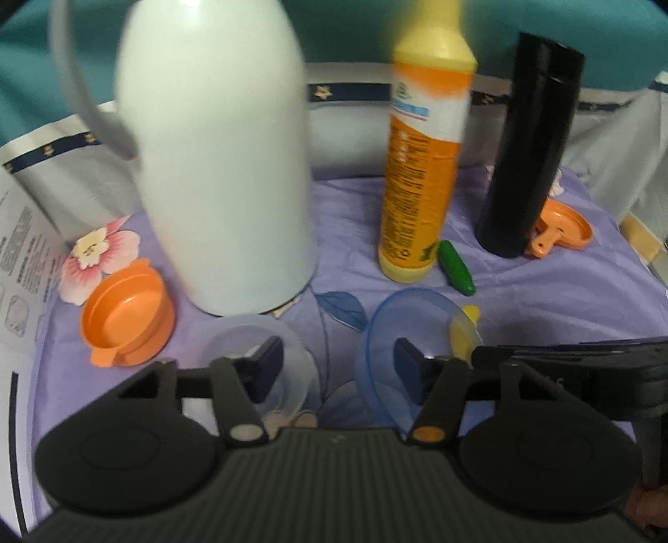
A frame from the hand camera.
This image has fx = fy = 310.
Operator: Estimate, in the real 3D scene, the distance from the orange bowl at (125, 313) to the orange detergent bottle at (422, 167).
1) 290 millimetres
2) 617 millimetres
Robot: 1)
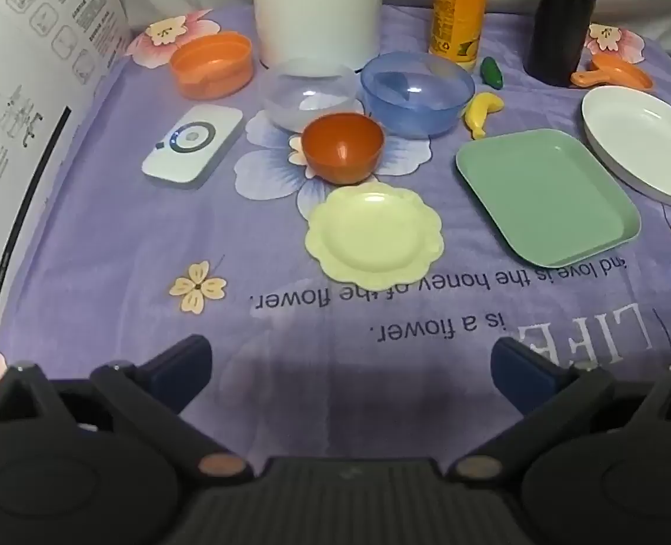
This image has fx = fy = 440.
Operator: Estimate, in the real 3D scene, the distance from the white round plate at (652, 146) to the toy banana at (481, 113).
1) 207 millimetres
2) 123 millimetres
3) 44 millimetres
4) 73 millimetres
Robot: 1)
